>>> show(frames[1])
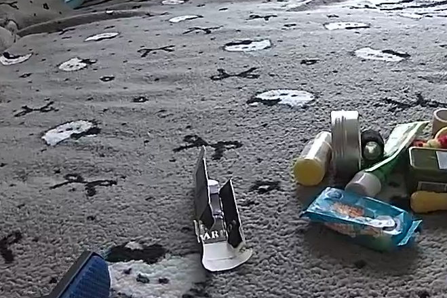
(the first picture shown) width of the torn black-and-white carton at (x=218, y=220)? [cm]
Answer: Around 4 centimeters, I'd say.
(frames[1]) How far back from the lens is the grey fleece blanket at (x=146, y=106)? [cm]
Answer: The depth is 60 centimeters.
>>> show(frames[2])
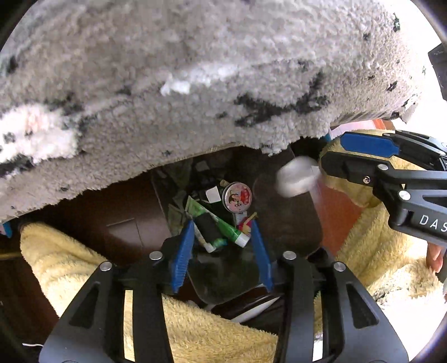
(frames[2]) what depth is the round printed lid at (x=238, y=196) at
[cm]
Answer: It's 37 centimeters away.
